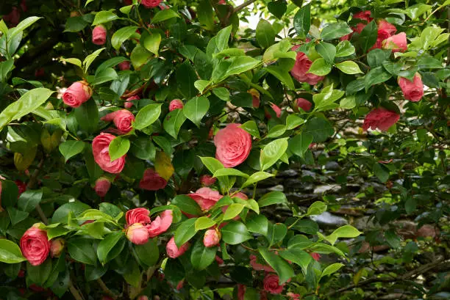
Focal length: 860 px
Jaw opening for the pink camellia flower at pixel x=232, y=145? (Unit: meters) Answer in JSON. -> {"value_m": 0.09}
Distance from camera: which is greater, the rock at pixel x=329, y=219 or the green leaf at pixel x=277, y=265? Answer in JSON. -> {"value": "rock"}
The pink camellia flower at pixel x=232, y=145 is how far from the camera? (Unit: meters) Answer in JSON. -> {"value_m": 1.64}
How far is the pink camellia flower at pixel x=232, y=145 located from the green leaf at pixel x=277, y=265? (Unit: meters) Answer in JSON. -> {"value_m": 0.25}
